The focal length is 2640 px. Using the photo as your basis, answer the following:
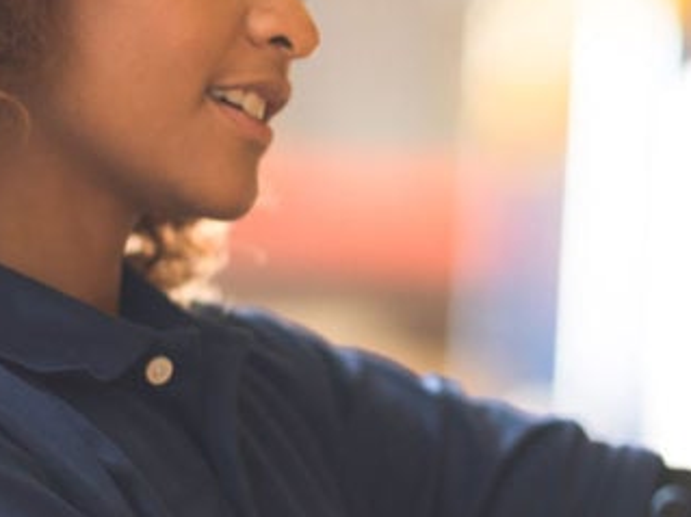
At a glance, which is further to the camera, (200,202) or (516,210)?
(516,210)

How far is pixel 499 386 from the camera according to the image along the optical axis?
9.53m

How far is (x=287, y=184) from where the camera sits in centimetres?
1458

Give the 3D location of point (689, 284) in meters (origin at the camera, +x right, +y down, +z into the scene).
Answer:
(0.56, 0.04, 4.30)

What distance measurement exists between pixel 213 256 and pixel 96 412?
50 cm

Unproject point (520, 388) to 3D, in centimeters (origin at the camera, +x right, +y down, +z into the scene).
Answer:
(60, 44, 899)

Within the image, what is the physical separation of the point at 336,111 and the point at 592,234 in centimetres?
1024

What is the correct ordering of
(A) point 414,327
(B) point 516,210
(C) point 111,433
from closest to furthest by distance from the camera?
(C) point 111,433, (B) point 516,210, (A) point 414,327

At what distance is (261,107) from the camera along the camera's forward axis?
1.72m

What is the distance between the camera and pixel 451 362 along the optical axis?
12.0m

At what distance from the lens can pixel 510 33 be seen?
355 inches

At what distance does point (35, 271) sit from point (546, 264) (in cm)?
711

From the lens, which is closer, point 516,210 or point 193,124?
point 193,124

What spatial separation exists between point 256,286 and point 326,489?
1322 centimetres

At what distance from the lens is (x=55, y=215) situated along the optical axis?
5.78 feet

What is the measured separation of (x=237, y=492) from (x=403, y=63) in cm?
1493

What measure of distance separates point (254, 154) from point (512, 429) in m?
0.36

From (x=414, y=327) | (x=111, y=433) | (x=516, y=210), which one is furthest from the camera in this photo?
(x=414, y=327)

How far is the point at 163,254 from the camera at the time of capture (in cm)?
208

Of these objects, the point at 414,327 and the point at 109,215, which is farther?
the point at 414,327

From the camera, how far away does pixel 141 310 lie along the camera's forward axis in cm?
183

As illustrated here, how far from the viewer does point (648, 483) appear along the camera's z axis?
75.4 inches

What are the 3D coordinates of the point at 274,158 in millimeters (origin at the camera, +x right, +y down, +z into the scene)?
(-374, -525, 13968)
